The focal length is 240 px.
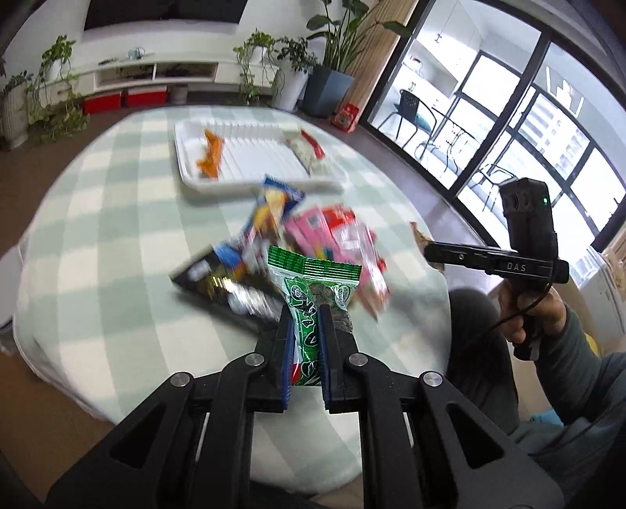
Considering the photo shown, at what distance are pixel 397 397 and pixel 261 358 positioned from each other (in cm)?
4.7

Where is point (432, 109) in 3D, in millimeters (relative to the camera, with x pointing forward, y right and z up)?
(2875, 1944, 2179)

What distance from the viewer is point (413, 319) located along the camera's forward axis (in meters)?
0.311

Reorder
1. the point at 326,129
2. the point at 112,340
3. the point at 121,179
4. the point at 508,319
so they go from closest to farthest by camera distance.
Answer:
the point at 112,340 < the point at 508,319 < the point at 121,179 < the point at 326,129

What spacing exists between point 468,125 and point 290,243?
405.2 cm

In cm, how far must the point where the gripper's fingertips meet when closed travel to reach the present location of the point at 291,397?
11.7

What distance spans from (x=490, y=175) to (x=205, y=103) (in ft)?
11.746

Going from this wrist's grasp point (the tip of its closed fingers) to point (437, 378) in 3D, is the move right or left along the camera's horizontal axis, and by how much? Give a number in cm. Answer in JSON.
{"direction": "right", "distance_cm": 4.3}

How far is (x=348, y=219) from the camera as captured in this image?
30.6 centimetres

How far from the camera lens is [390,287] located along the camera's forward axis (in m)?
0.336

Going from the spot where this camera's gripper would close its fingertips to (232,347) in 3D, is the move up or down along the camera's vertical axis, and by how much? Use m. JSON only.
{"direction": "down", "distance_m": 0.054}

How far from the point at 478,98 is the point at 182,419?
14.391ft

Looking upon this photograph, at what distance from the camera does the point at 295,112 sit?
2.159 meters

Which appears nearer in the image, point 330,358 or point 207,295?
point 330,358

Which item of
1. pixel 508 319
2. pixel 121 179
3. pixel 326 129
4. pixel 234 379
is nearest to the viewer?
pixel 234 379

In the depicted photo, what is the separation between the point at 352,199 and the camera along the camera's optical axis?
0.450m

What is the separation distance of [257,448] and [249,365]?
15.0 centimetres

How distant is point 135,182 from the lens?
285mm

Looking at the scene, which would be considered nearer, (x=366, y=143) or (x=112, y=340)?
(x=112, y=340)

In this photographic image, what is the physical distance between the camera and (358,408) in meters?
0.065

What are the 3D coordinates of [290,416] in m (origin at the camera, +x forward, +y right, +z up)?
(0.181, -0.014, -0.146)

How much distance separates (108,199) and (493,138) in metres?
2.622

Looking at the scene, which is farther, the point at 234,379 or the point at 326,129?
the point at 326,129

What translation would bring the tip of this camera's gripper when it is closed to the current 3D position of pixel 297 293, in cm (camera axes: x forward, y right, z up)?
(0.8, -0.4, 1.1)

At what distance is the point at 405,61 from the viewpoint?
2.176m

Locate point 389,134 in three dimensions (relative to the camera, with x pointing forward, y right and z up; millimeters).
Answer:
(2823, 1104, 1557)

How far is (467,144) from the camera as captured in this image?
2.814 meters
